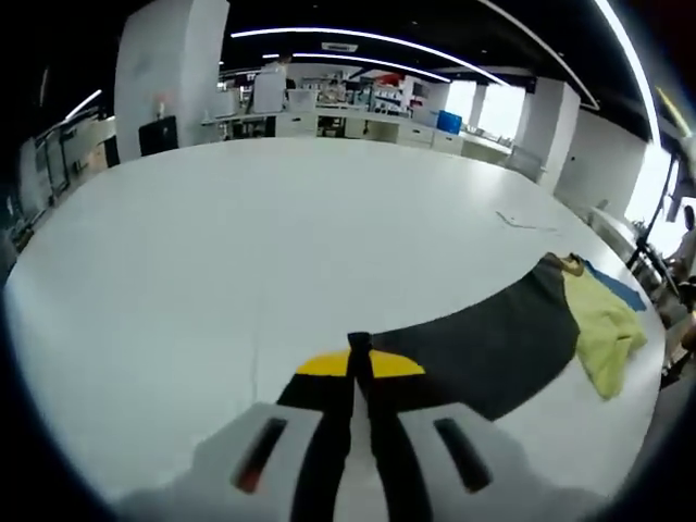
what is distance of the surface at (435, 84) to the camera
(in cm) 496
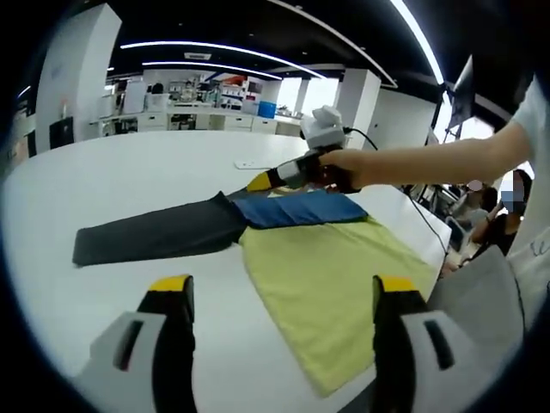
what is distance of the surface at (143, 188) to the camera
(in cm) 33
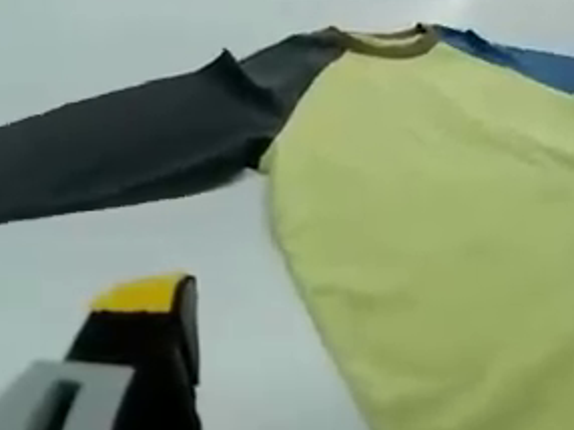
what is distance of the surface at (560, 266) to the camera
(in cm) 23
